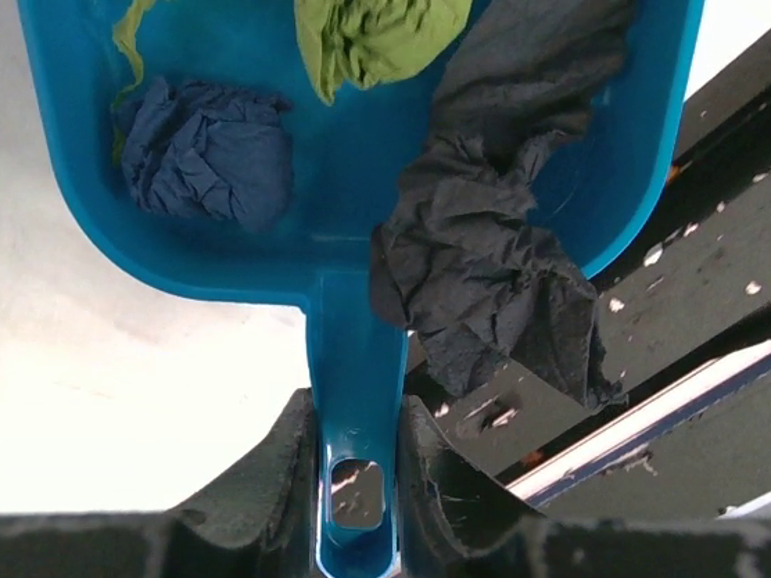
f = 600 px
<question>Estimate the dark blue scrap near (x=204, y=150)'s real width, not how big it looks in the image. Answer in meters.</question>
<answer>roughly 0.033 m</answer>
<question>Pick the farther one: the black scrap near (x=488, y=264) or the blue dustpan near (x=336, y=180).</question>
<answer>the blue dustpan</answer>
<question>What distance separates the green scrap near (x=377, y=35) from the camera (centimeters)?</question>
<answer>roughly 10.2 cm</answer>
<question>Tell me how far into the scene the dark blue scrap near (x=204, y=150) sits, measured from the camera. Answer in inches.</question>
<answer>roughly 4.6 in</answer>
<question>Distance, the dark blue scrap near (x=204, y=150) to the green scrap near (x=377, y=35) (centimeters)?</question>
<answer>roughly 4.0 cm</answer>
